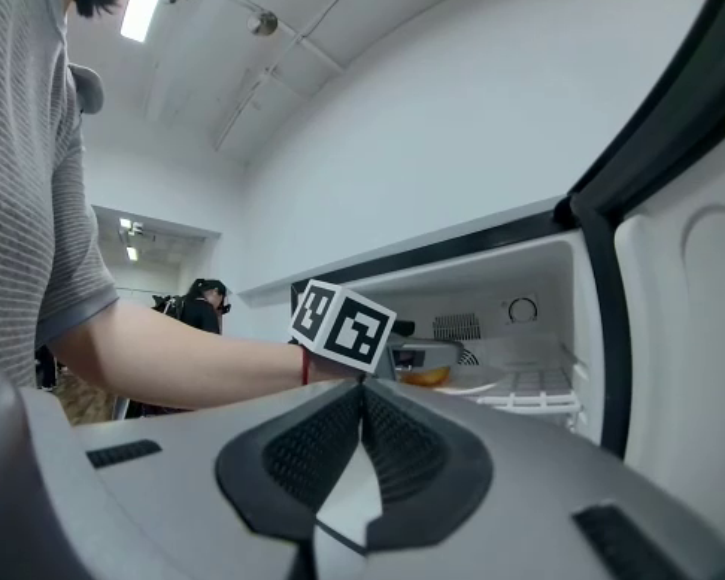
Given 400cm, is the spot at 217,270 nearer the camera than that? yes
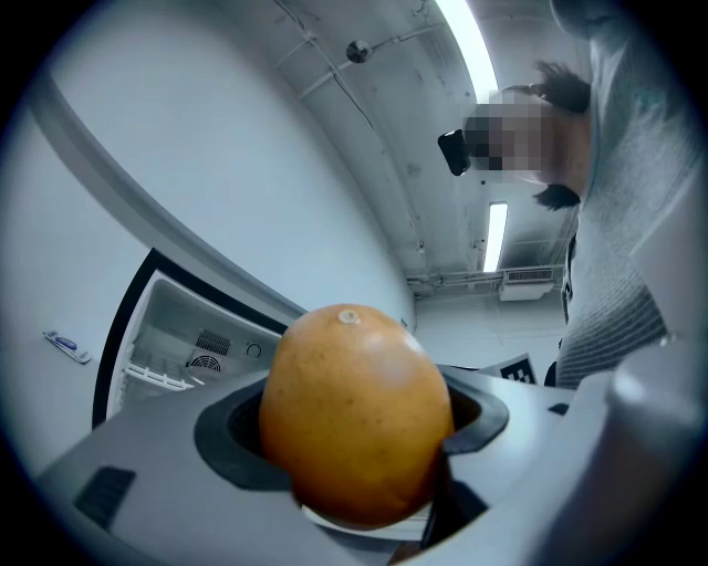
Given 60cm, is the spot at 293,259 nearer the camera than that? no
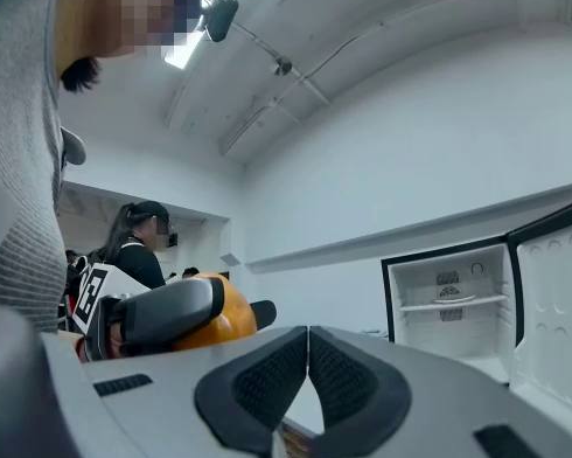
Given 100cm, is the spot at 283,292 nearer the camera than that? no
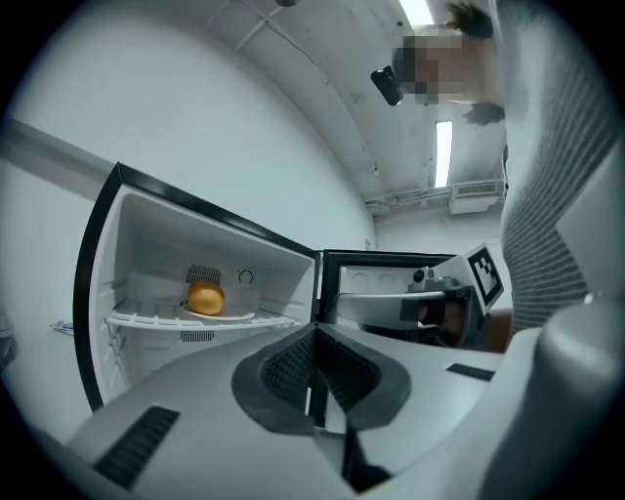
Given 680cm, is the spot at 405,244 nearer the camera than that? yes
